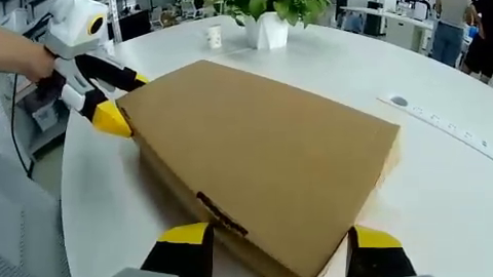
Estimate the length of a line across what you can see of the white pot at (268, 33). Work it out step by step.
Physical span ≈ 13.8 cm
Opposite edges: (245, 31), (288, 31)
Apparent span = 288 - 245 = 43 px
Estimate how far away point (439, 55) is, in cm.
197.7
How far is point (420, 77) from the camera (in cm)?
53.6
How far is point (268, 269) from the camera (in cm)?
9.7
